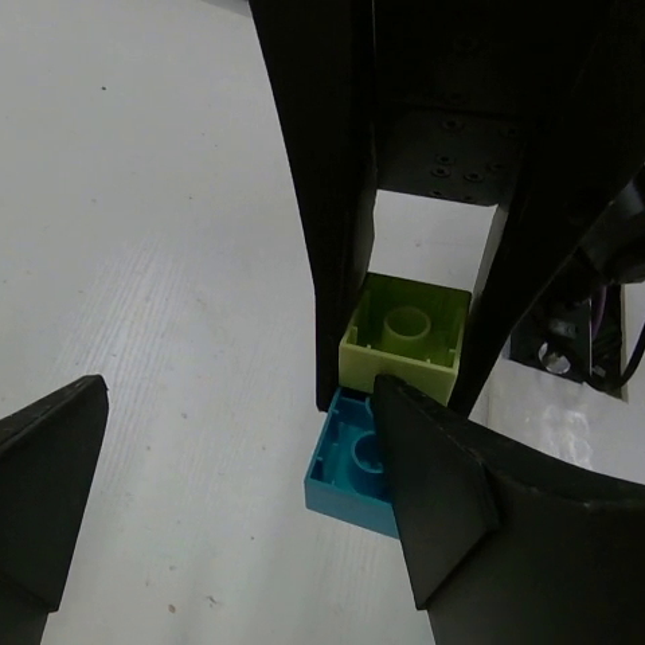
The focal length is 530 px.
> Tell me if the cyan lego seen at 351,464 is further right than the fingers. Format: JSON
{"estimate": true}
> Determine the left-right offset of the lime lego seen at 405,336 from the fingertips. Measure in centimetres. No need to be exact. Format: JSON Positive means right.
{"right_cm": 5}
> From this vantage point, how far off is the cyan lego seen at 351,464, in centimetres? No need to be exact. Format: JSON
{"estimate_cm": 15}
